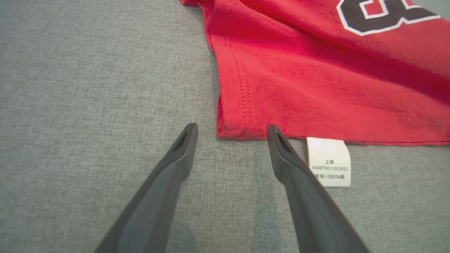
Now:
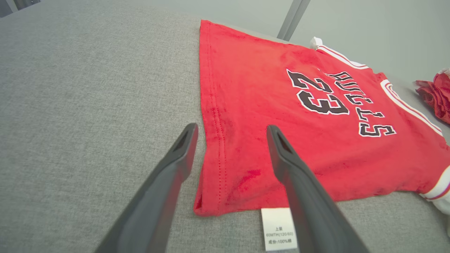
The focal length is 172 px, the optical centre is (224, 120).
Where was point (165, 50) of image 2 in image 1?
[75, 16]
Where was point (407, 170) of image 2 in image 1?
out of view
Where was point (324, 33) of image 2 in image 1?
out of view
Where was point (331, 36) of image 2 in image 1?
out of view
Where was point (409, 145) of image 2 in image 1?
out of view
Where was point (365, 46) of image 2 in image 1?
out of view
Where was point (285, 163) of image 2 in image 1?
on the gripper
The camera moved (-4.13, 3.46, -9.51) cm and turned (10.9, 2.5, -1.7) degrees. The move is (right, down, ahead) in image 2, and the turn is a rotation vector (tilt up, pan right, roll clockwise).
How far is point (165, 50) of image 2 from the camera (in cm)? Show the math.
Match in image 1: (75, 16)
Lens distortion: too large to triangulate
Depth by eye ≈ 23.3 cm
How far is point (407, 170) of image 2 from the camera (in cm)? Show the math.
Match in image 1: out of view, so can't triangulate
Depth by eye ≈ 19.1 cm
